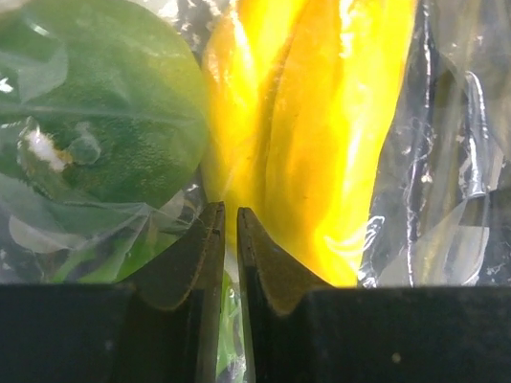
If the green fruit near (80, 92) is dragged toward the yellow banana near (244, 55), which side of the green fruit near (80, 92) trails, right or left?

left

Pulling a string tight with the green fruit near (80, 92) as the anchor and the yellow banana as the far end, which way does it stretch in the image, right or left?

right

